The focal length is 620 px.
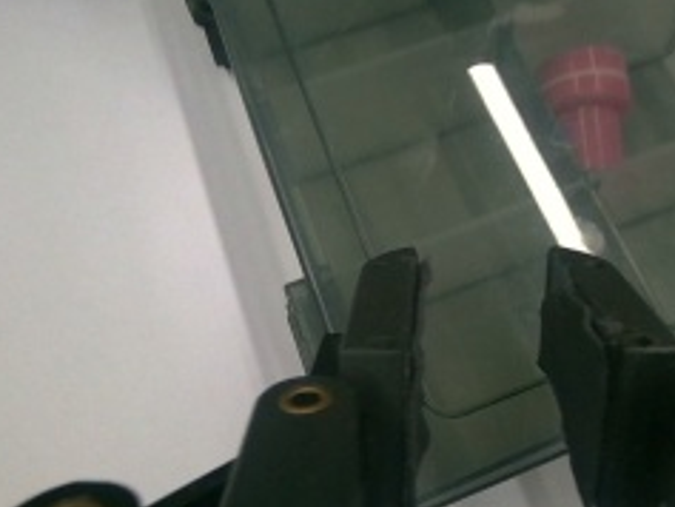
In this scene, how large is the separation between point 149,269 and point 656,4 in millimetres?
158

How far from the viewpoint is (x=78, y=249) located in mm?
188

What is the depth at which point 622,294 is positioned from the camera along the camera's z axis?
8.2cm

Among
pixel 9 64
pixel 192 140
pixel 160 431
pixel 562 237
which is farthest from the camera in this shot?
pixel 9 64

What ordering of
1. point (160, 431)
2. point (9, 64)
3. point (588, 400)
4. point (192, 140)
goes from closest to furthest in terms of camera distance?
point (588, 400) < point (160, 431) < point (192, 140) < point (9, 64)

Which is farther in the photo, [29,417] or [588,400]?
[29,417]

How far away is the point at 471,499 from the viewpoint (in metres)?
0.15

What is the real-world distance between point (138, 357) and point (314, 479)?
125 mm

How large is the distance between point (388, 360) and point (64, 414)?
12.6cm

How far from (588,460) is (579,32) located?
0.12m

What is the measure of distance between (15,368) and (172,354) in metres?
0.04

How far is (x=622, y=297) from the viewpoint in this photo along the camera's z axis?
8.2cm

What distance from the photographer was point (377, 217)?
0.580ft

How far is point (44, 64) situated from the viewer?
0.22 m

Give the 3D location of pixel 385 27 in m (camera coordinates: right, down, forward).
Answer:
(0.016, -0.074, 0.203)

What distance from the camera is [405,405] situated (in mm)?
74

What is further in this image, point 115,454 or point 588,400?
point 115,454

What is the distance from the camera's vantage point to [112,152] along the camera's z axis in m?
0.20

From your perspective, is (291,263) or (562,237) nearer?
(562,237)

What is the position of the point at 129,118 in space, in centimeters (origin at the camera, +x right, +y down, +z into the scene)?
(-6.4, -4.2, 20.4)

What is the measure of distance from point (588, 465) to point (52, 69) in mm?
205

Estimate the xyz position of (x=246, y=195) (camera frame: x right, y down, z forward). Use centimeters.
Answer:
(-2.6, -1.7, 18.8)

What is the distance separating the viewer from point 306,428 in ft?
0.22
